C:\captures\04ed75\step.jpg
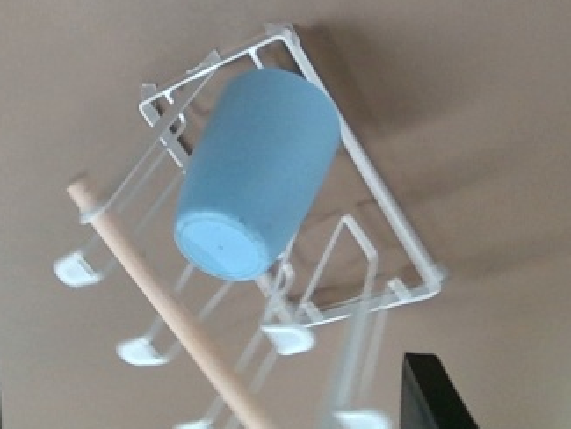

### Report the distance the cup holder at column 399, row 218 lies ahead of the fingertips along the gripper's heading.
319 mm.

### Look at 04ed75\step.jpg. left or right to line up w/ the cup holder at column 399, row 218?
Right.

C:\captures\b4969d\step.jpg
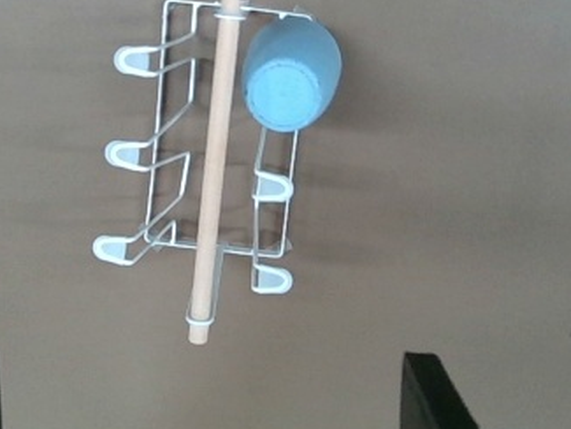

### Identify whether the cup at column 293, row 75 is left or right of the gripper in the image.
Right.

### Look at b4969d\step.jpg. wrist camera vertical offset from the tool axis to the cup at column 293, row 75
Up: 77 mm.

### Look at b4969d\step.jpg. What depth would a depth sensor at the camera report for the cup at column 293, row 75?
460 mm.

